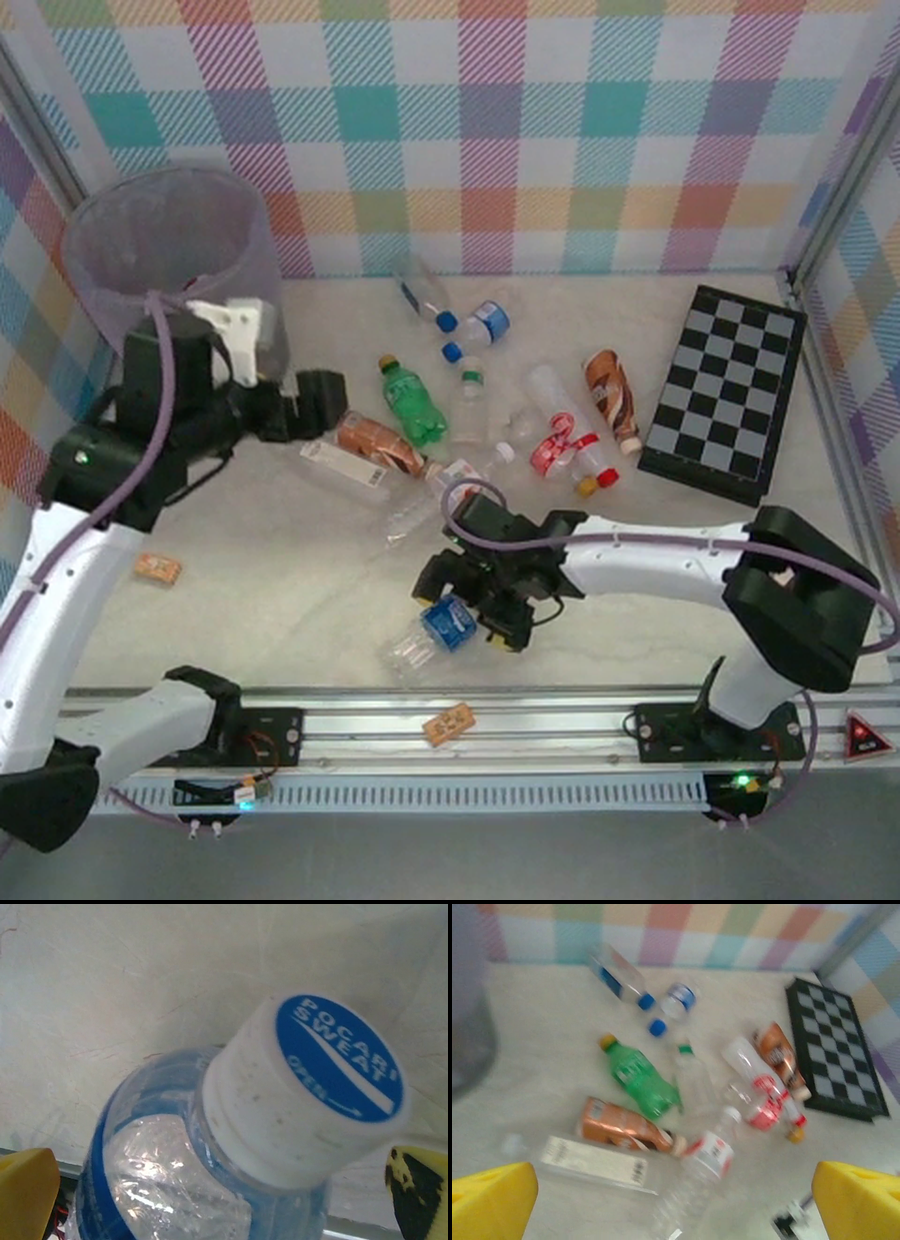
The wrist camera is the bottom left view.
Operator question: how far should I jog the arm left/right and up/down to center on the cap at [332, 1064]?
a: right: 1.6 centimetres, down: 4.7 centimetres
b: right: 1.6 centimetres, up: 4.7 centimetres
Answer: b: right: 1.6 centimetres, up: 4.7 centimetres
